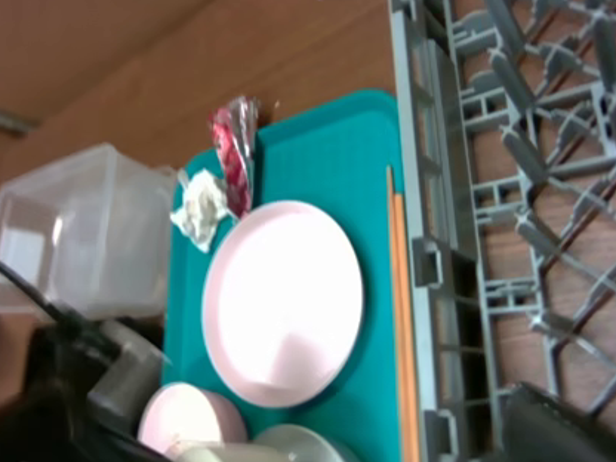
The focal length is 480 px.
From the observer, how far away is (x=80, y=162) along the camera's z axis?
0.566 metres

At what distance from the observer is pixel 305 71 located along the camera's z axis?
0.511m

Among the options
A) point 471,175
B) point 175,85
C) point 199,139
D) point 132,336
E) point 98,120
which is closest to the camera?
point 132,336

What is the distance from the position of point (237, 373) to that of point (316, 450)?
0.430 ft

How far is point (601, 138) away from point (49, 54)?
0.781 m

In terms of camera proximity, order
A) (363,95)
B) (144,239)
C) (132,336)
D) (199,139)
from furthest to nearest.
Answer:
(199,139)
(144,239)
(363,95)
(132,336)

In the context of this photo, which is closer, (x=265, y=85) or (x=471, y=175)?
(x=471, y=175)

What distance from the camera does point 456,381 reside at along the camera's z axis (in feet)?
0.923

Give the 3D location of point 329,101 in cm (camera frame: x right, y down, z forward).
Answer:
(2.1, -12.9, 48.2)

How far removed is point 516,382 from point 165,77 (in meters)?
0.590

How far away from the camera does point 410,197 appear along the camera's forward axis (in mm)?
291

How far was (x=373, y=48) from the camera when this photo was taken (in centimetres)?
46.4

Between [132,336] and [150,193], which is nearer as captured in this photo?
[132,336]

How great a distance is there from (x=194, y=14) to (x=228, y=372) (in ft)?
1.634

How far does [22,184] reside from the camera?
2.157 feet

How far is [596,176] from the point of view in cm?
31.6

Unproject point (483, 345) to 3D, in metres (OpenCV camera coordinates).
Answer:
(0.117, 0.077, 0.327)

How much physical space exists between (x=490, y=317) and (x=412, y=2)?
0.229 m

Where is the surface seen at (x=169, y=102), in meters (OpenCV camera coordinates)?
(-0.192, -0.177, 0.655)

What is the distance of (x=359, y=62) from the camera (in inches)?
18.53

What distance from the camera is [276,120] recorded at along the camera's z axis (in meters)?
0.520

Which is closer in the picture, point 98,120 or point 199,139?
point 199,139

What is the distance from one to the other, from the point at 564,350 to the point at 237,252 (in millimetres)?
305
